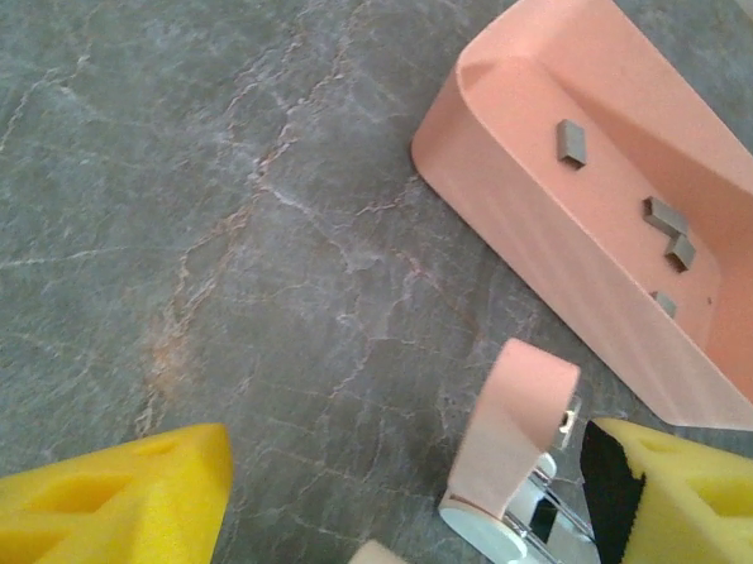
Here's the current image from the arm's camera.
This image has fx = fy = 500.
The lateral offset of the pink tray near [563, 57] from the gripper fingertips is 79 millimetres right.
Aligning the fingers with the pink tray near [563, 57], as seen in the wrist camera, takes a vertical move of 56 millimetres up.
